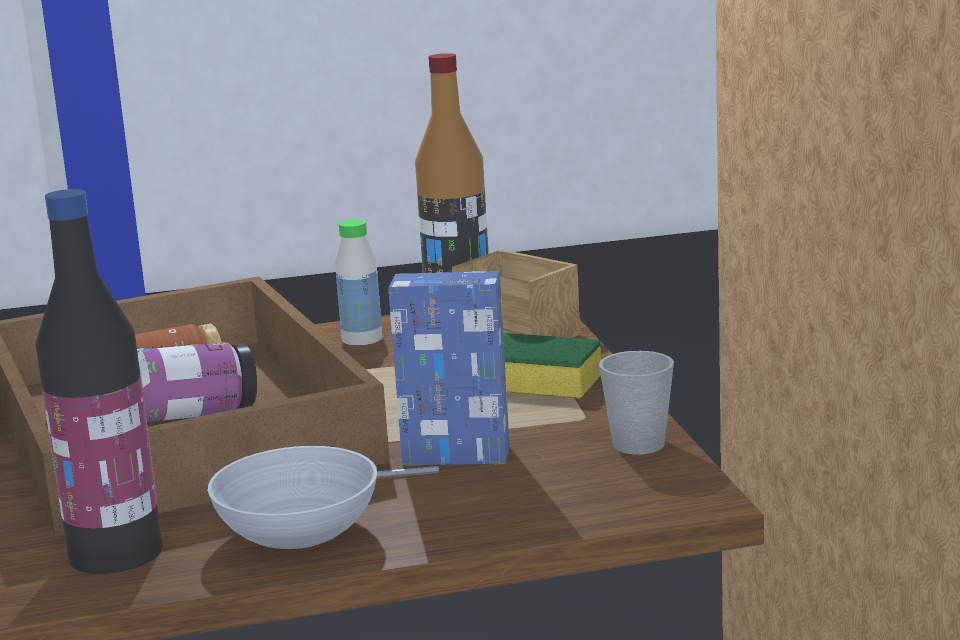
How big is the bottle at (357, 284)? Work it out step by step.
Real size ≈ 13.9 cm
Edge pixels: (352, 219), (362, 344)
Apparent size = √((362 − 352)² + (344 − 219)²) = 125 px
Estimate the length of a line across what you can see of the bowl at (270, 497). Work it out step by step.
Real size ≈ 13.6 cm
Edge pixels: (210, 497), (370, 497)
Apparent size = 370 − 210 = 160 px
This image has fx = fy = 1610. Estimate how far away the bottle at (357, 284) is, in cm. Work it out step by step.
Distance = focal length × real size ÷ apparent size = 1610 × 13.9 ÷ 125 = 179.0 cm
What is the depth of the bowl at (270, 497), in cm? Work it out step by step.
Distance = focal length × real size ÷ apparent size = 1610 × 13.6 ÷ 160 = 136.8 cm
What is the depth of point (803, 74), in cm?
163.9
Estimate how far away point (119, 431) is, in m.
1.250
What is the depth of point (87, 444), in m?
1.244
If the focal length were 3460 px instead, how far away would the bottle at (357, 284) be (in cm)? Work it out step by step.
Distance = focal length × real size ÷ apparent size = 3460 × 13.9 ÷ 125 = 384.8 cm
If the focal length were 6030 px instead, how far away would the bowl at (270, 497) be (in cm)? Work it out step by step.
Distance = focal length × real size ÷ apparent size = 6030 × 13.6 ÷ 160 = 512.5 cm
